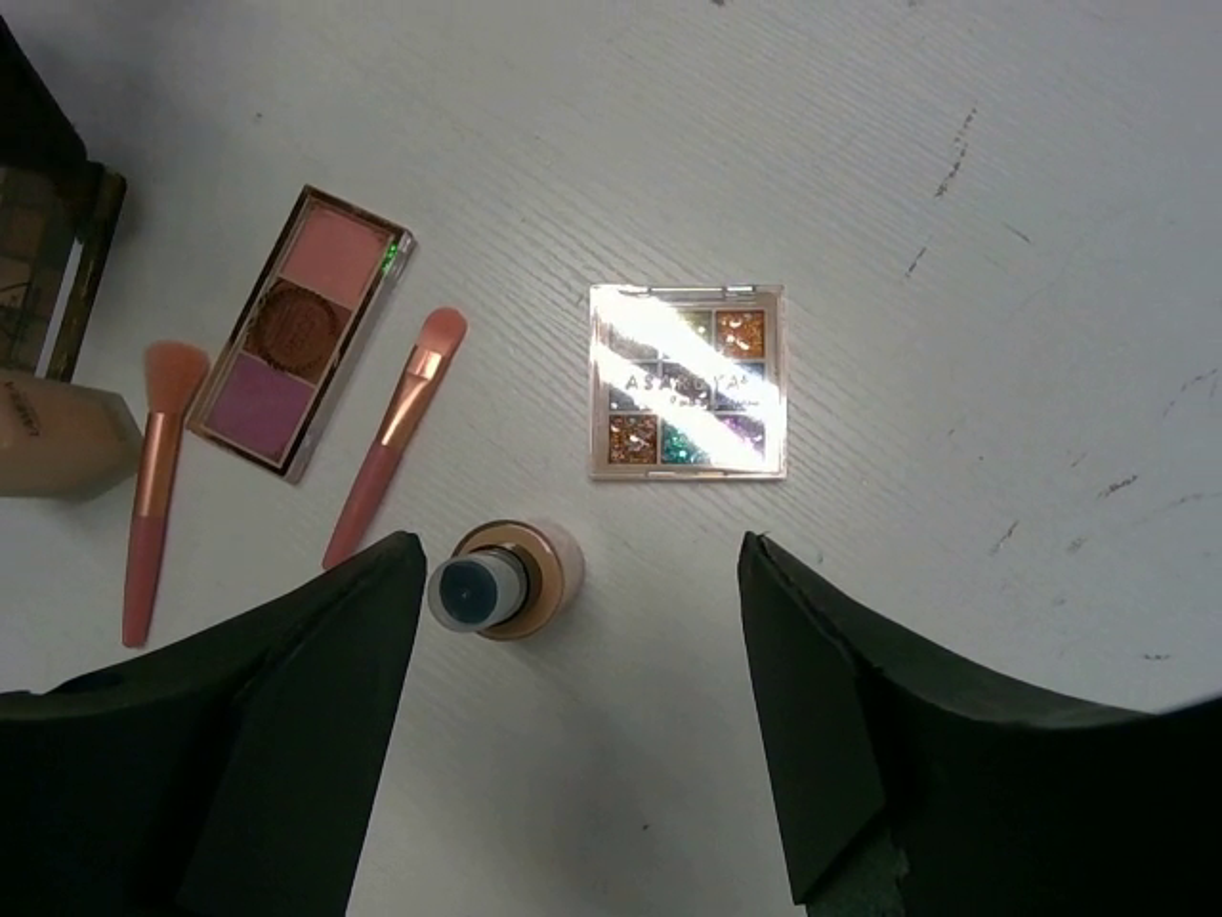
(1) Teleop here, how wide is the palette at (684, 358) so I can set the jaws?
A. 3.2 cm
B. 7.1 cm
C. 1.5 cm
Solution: B
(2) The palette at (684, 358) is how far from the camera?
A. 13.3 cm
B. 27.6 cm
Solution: B
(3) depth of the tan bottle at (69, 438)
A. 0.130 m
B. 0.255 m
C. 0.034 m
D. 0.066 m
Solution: B
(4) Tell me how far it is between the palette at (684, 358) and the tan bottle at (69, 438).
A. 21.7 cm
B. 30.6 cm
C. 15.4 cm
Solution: A
